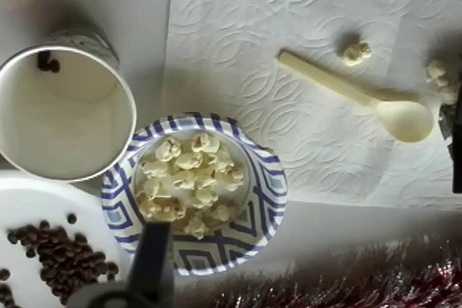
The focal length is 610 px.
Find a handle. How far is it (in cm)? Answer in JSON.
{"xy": [291, 62], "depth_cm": 48.1}
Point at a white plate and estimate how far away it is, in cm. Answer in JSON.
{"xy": [7, 199], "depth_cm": 50.8}
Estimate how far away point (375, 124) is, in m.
0.514
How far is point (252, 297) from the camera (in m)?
0.577
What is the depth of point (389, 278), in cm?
58.9
